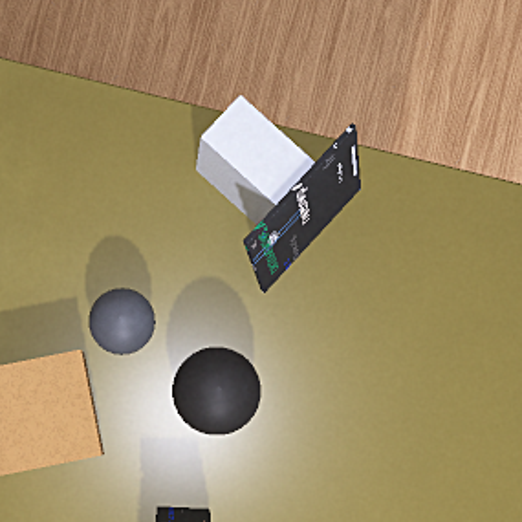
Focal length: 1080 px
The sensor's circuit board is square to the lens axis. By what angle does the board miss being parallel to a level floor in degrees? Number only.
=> 11
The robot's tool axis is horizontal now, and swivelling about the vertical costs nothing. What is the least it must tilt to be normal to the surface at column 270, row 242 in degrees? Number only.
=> 17
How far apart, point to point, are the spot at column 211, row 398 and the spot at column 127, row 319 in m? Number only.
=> 0.10
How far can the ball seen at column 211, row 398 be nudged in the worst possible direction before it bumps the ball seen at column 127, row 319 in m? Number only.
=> 0.03
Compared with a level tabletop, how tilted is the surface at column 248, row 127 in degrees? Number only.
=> 0
